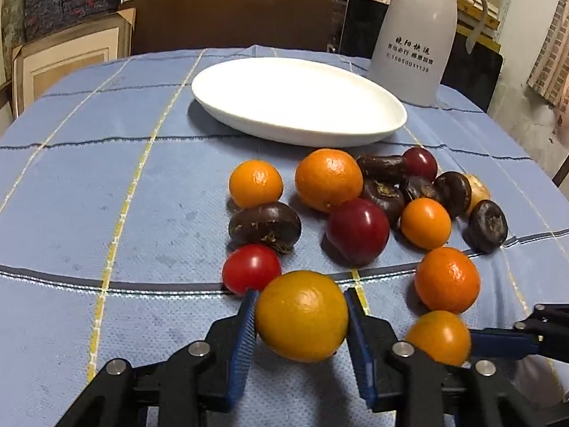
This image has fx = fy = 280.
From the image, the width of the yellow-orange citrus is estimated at 3.5 centimetres.
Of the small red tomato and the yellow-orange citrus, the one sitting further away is the small red tomato.
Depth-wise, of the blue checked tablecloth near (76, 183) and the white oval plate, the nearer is the blue checked tablecloth.
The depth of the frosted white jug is 34.4 centimetres.
